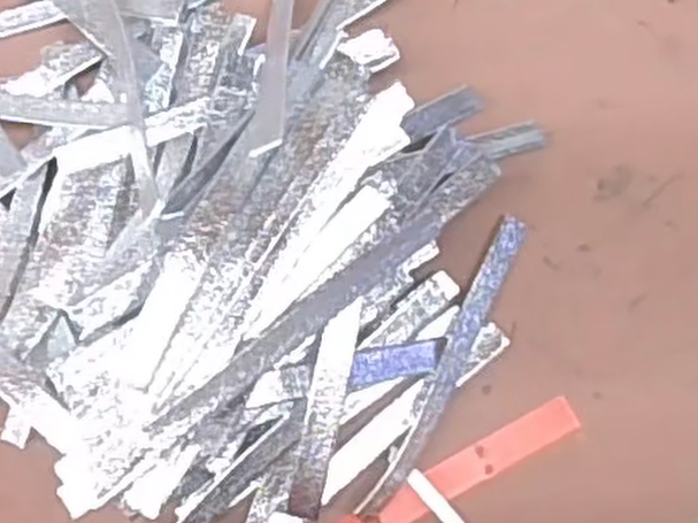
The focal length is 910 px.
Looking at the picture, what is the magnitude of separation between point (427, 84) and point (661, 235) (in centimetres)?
8.6

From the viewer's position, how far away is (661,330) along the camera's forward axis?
0.946ft

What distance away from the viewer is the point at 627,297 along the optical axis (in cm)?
29.0

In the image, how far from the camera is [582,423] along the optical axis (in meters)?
0.281

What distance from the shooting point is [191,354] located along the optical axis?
0.224m

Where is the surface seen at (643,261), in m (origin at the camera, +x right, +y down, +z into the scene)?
(0.090, -0.001, 0.292)

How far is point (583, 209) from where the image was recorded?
0.293 metres

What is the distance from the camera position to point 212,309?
0.742 feet

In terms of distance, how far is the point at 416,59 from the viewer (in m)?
0.296

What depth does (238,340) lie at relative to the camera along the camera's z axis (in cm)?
23.0

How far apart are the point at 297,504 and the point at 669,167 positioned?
0.512 ft

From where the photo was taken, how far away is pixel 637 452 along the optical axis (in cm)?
28.1

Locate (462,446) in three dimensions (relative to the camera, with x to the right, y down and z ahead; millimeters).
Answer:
(32, 53, 274)

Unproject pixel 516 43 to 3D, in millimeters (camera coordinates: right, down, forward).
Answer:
(55, -72, 302)
